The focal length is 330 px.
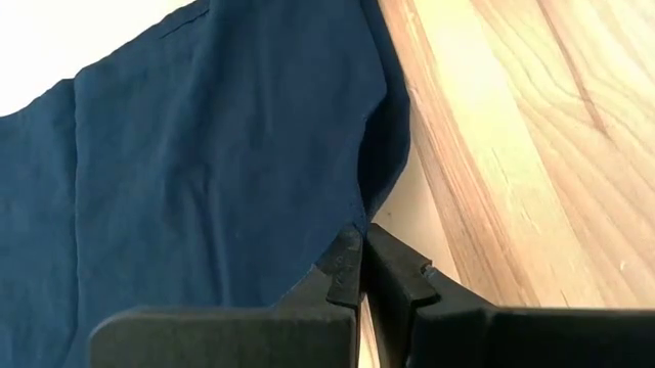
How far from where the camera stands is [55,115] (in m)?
0.262

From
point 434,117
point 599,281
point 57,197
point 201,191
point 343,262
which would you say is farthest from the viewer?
point 57,197

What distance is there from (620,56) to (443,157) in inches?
3.23

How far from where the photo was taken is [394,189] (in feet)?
0.521

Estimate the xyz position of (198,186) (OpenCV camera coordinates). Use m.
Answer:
(-0.079, -0.001, 0.198)

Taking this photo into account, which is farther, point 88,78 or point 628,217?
point 88,78

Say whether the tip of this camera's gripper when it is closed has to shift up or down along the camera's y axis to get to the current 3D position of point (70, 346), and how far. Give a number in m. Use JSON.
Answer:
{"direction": "down", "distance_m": 0.081}

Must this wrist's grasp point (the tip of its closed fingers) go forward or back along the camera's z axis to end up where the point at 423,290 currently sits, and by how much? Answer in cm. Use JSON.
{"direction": "back", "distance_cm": 4.6}

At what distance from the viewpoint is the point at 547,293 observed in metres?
0.129

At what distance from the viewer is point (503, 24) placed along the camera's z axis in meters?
0.157

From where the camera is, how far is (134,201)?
213mm

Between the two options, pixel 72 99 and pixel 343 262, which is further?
pixel 72 99

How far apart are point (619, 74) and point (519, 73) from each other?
0.037 metres

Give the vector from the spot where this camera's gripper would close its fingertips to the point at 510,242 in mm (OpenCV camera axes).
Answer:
(65, 4, 28)

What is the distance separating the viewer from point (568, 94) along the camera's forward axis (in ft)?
0.464

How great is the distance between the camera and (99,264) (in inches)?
8.36

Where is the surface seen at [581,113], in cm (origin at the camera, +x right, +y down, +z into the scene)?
(10.6, -3.1, 13.8)

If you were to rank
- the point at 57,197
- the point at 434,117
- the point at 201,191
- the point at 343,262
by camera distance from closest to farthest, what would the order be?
the point at 343,262 → the point at 434,117 → the point at 201,191 → the point at 57,197

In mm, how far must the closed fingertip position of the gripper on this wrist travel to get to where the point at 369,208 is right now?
49

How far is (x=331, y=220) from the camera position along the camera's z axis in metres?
0.165

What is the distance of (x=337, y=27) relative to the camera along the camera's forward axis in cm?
18.6

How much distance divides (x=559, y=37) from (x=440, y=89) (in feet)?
0.180

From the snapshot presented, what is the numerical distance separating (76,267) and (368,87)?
22.3 centimetres

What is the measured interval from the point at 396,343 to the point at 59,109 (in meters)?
0.314

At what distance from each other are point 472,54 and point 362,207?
0.299ft

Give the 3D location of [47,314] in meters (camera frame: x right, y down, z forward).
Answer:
(-0.191, 0.085, 0.221)

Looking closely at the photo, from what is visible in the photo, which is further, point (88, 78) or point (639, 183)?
point (88, 78)
